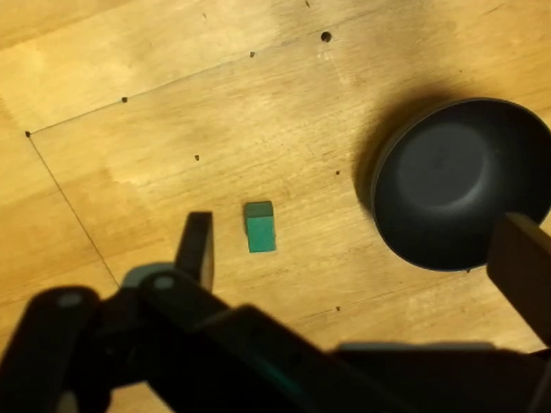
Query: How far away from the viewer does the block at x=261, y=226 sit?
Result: 53.1 centimetres
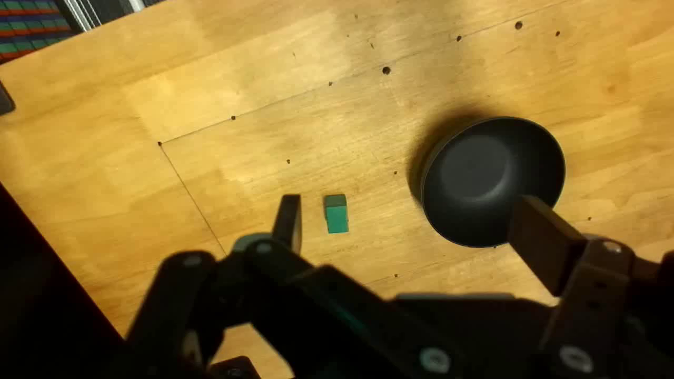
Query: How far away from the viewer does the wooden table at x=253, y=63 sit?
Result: 47.1 centimetres
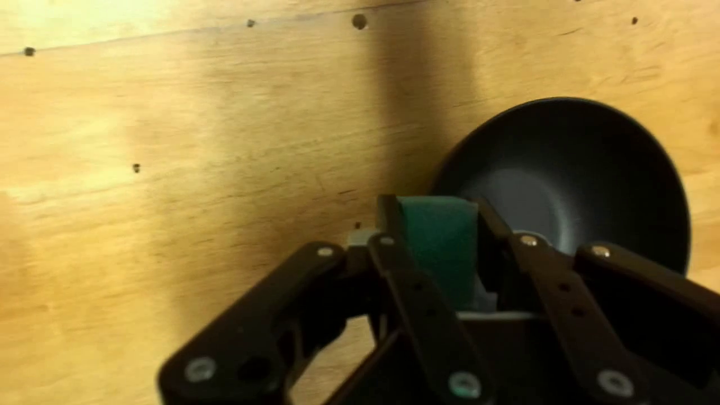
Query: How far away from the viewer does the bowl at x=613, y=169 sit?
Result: 28.2 centimetres
